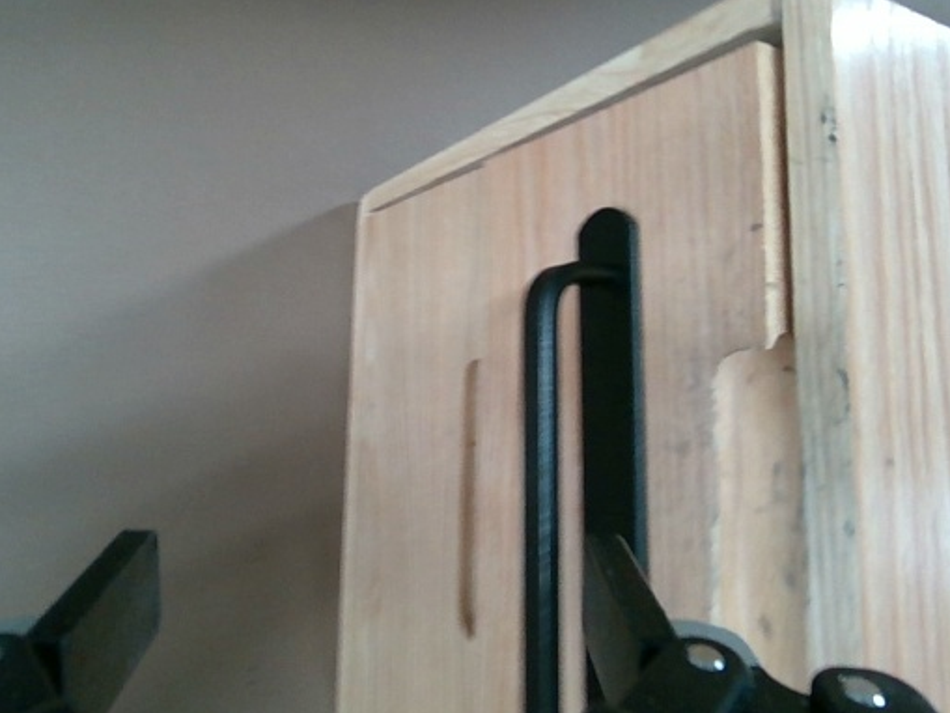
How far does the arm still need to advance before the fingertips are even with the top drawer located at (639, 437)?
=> 5.6 cm
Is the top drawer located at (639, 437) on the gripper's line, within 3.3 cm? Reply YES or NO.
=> NO
